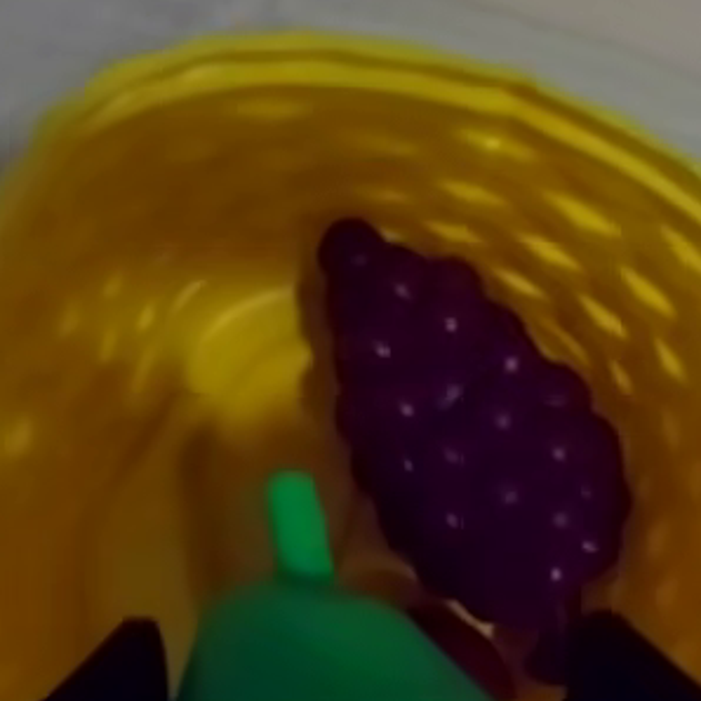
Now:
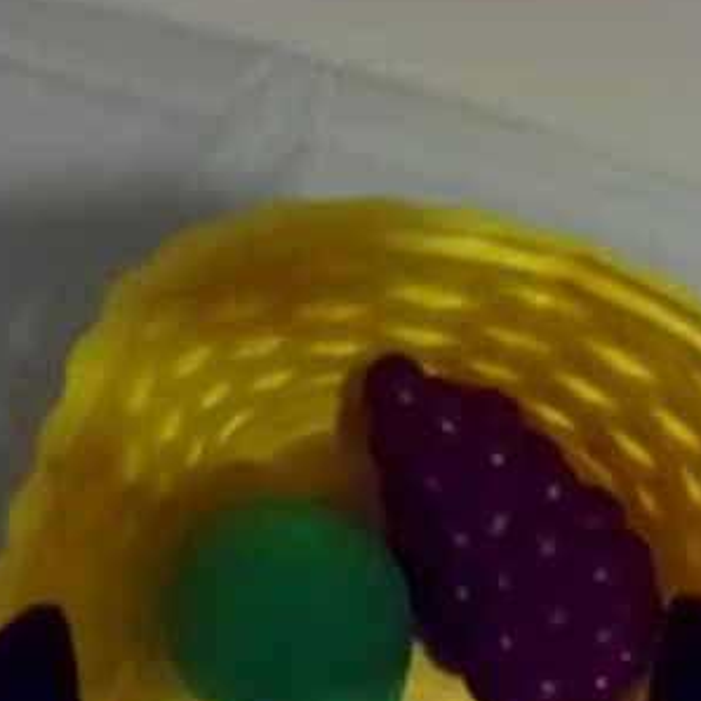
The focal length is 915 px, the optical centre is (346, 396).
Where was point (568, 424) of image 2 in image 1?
[534, 293]
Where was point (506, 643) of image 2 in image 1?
[454, 522]
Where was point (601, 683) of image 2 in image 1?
[557, 575]
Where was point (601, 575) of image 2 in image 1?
[559, 453]
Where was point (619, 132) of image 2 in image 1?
[596, 7]
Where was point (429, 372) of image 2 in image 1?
[389, 238]
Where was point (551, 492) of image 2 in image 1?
[509, 364]
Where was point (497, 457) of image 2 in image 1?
[450, 322]
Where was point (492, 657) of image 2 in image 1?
[439, 538]
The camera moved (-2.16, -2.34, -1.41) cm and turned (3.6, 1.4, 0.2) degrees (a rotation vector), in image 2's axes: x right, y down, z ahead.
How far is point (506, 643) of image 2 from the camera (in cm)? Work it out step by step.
In image 1: (454, 522)
Lens distortion: too large to triangulate
Depth ≈ 25.6 cm
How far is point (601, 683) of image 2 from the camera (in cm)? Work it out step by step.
In image 1: (557, 575)
Lens distortion: too large to triangulate
Depth ≈ 25.6 cm
